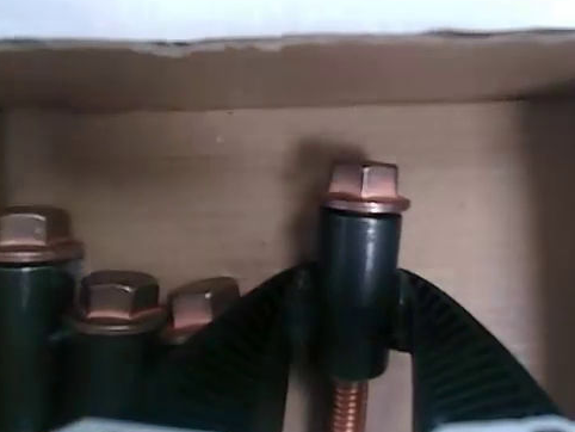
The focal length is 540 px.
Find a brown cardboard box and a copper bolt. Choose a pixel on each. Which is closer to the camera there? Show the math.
Brown cardboard box: at (568, 161), depth ≈ 14.2 cm
Copper bolt: at (25, 234), depth ≈ 11.5 cm
Comparison: 11.5 < 14.2
Closer to the camera: copper bolt
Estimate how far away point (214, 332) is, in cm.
10.1
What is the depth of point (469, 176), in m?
0.14
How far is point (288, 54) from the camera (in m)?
0.09
